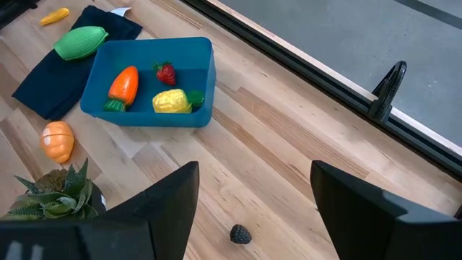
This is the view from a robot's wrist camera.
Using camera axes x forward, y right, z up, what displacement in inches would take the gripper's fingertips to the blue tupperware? (10.3, -3.3, 5.6)
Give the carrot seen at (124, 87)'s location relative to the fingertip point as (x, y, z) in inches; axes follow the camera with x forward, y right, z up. (10.4, -7.4, 3.4)
